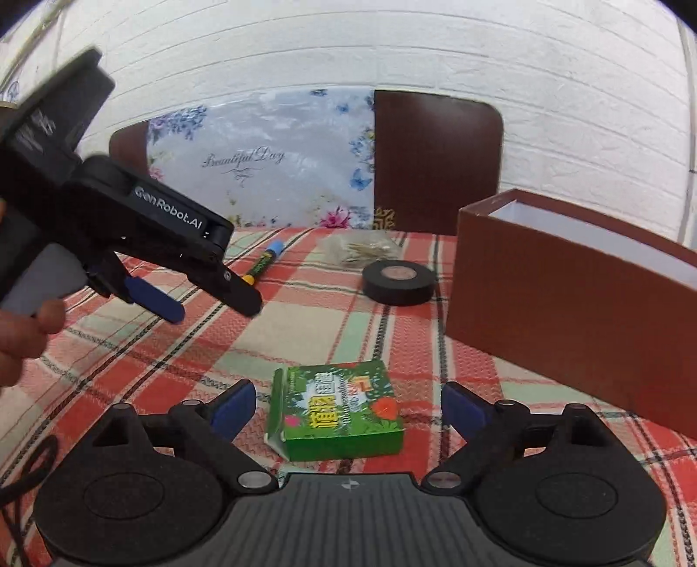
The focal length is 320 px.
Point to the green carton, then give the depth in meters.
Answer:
(336, 409), 0.159 meters

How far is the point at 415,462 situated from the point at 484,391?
7.6 cm

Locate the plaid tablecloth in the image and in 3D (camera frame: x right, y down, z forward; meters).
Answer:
[184,370], at (-0.121, 0.045, 0.202)

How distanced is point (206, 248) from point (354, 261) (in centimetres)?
26.0

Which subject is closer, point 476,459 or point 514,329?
point 476,459

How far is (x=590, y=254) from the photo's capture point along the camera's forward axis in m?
0.154

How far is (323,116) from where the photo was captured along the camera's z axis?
45.4cm

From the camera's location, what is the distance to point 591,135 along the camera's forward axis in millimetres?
392

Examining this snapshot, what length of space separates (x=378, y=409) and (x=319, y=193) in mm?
434

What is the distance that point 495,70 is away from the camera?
0.385m

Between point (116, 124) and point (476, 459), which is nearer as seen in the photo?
point (476, 459)

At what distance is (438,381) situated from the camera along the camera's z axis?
0.673ft

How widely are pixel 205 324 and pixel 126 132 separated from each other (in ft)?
1.999

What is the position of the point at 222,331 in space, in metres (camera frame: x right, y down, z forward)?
(-0.108, 0.020, 0.249)

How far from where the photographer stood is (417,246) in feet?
1.422

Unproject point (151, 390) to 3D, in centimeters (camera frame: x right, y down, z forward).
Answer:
(-13.6, 5.6, 18.0)

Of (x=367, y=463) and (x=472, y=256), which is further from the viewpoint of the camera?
(x=472, y=256)

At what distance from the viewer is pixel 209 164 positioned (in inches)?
20.21

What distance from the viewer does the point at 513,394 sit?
190 millimetres
